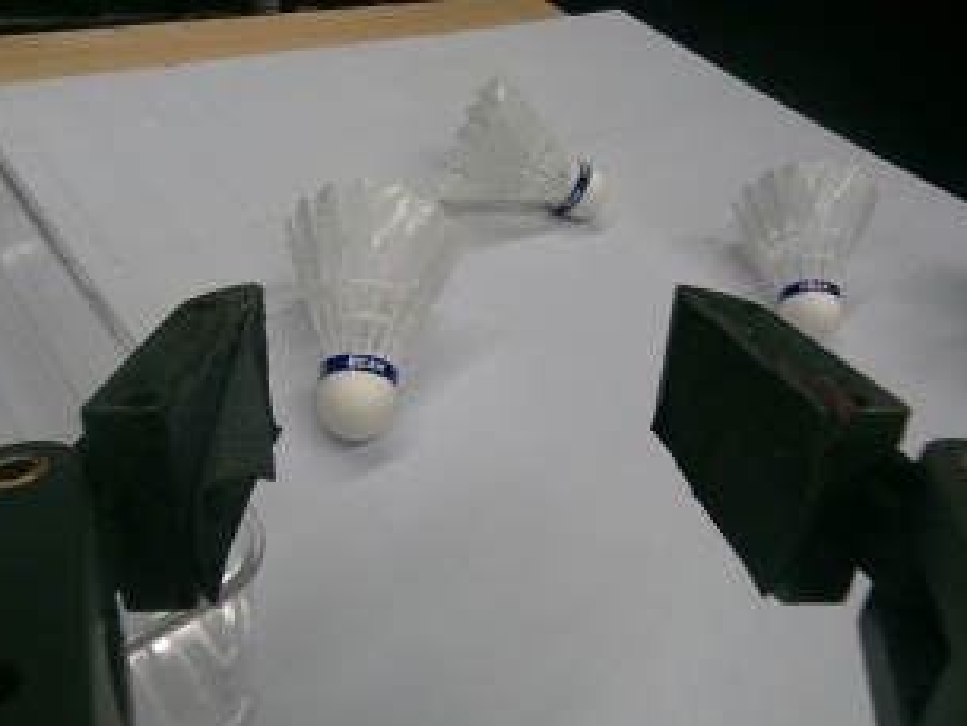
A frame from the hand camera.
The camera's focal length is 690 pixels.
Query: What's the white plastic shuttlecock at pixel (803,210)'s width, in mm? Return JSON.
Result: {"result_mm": 54}
